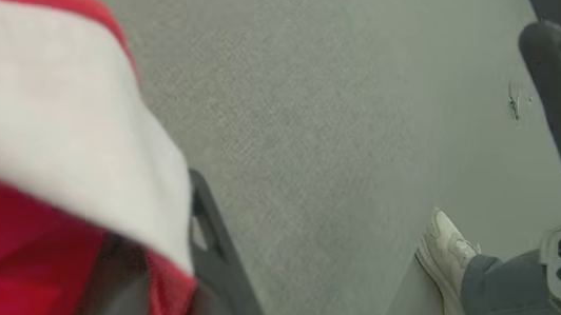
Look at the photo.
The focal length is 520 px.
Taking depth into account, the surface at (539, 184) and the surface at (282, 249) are 1418 millimeters apart.
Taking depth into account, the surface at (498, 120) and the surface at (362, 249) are 1282 millimeters apart.
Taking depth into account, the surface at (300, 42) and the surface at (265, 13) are 36 millimeters apart.
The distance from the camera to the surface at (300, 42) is 399 millimeters.
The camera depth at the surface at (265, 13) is 381 millimeters.
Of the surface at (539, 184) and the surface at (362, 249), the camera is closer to the surface at (362, 249).
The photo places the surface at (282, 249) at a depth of 303 millimeters.
